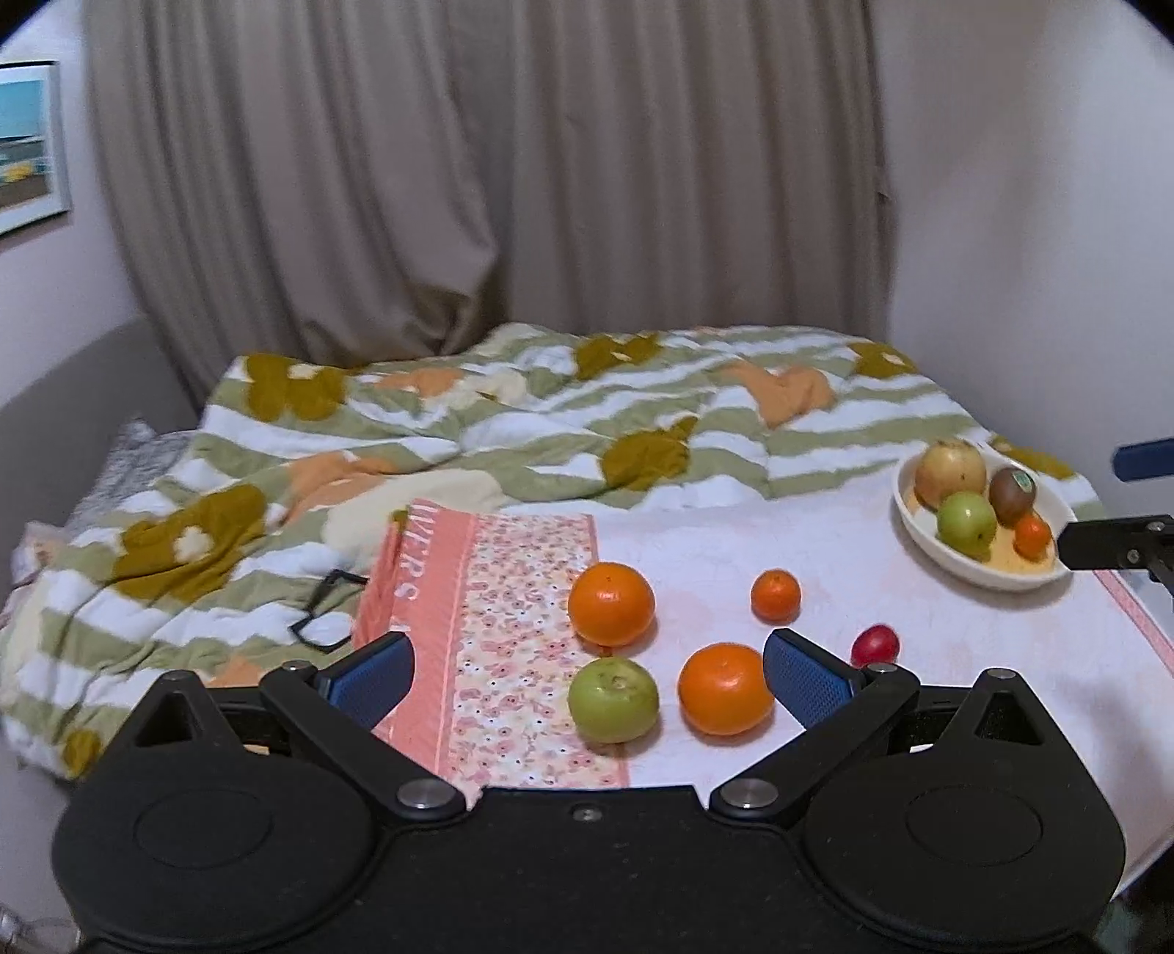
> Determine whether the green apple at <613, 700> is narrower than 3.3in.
Yes.
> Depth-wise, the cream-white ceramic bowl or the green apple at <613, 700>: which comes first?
The green apple.
